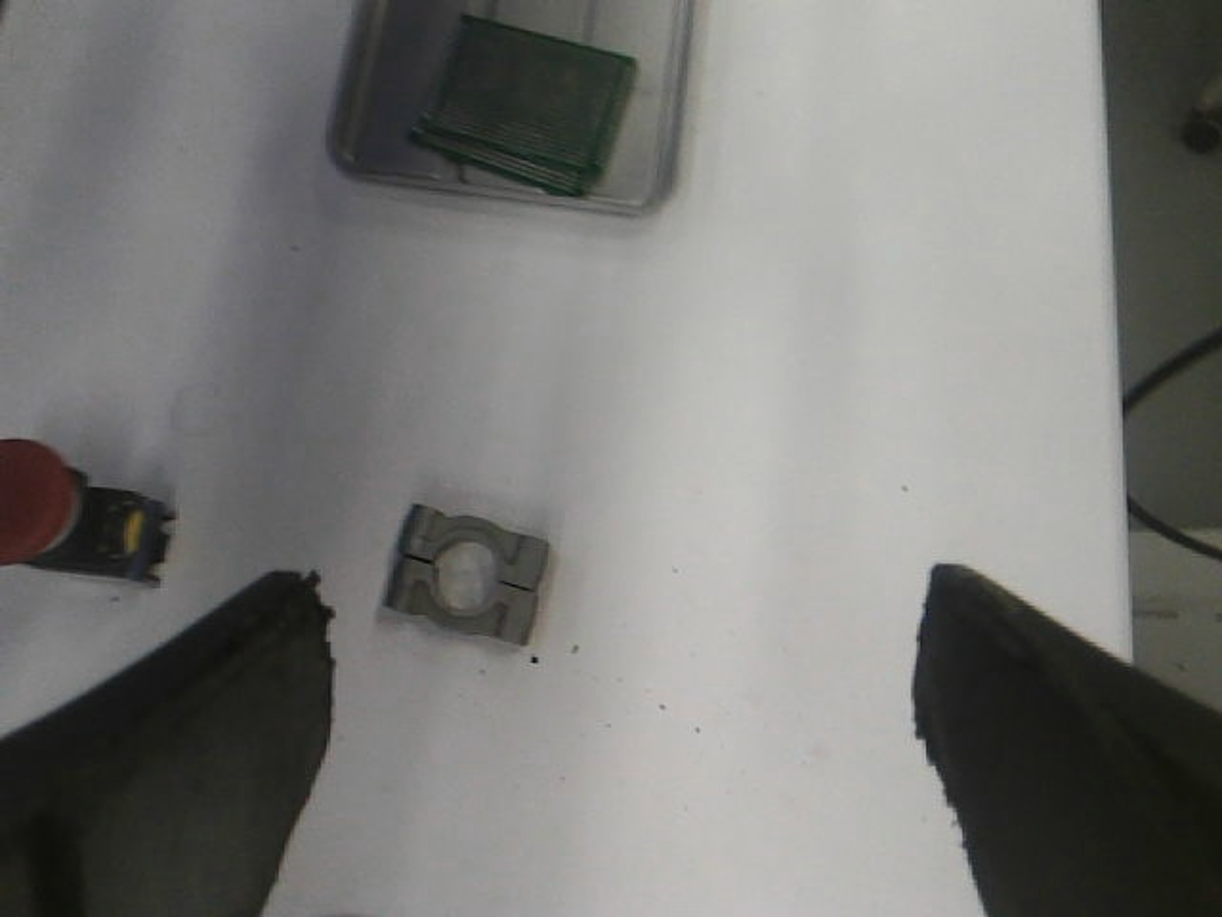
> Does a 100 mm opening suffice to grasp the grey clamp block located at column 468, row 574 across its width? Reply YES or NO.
YES
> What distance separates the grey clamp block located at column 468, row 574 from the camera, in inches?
It's 13.3 in away.
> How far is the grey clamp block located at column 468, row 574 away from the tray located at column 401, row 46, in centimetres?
Around 23.3 cm, point to point.
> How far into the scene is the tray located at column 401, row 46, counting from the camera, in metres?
0.410 m or so.
